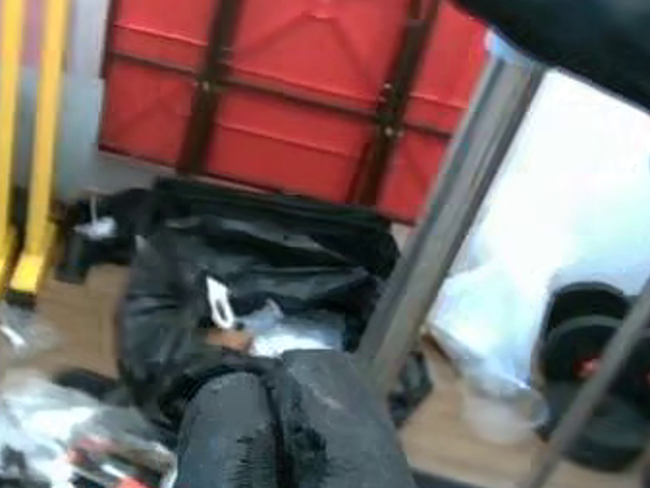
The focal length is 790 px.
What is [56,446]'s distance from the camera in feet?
3.59

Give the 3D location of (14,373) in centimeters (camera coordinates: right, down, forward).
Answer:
(-48.0, 20.0, 115.5)

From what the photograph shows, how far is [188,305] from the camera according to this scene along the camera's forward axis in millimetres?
1160

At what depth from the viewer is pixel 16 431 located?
1.07 meters

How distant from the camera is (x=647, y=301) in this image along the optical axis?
0.61 m

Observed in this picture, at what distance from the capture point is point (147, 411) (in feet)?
3.56

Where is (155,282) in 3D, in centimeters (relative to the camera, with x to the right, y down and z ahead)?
(-25.9, 5.8, 117.0)

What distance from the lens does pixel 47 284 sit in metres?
1.48

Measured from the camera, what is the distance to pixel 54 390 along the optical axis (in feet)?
3.87

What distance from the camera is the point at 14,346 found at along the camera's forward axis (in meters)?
1.25

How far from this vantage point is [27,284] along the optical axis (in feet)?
4.54

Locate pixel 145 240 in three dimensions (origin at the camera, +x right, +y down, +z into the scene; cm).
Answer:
(-28.7, -0.7, 122.4)
